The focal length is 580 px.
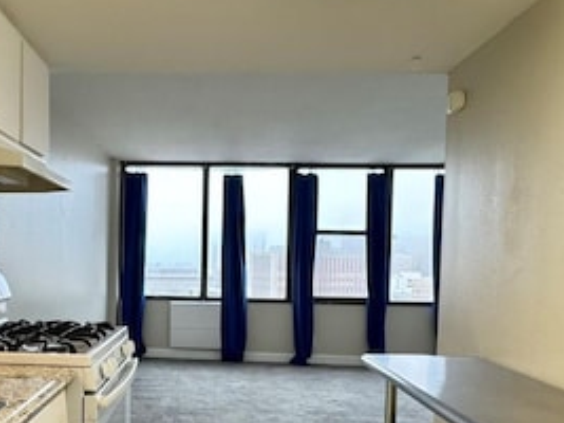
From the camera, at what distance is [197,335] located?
692 centimetres

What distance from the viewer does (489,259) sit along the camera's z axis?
2.47m

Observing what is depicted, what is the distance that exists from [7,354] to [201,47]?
4.82 ft

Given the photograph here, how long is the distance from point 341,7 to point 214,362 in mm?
5364

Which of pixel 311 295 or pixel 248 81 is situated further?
pixel 311 295

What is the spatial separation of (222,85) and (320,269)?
382 centimetres

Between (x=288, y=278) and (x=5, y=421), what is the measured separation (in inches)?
237

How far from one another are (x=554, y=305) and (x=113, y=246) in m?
5.54

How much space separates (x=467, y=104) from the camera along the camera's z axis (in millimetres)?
2769

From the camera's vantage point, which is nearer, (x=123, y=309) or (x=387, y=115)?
(x=387, y=115)

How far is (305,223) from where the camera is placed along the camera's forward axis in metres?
7.06

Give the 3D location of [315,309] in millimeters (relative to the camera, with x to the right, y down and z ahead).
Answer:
(352, 1223, 7151)

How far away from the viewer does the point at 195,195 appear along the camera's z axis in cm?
711

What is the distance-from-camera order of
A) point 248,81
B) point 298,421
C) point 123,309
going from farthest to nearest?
point 123,309 > point 298,421 > point 248,81

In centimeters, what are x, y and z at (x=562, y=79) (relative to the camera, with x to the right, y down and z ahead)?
(84, -39, 206)

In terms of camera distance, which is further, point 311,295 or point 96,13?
point 311,295

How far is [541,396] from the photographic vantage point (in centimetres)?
174

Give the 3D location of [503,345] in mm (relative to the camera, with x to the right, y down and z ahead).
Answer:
(785, 508, 2275)

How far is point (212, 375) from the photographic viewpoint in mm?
6061

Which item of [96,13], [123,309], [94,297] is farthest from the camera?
[123,309]

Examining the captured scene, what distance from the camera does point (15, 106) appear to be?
2.17m

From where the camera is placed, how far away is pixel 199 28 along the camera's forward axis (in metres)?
2.29

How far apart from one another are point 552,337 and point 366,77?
2.15m
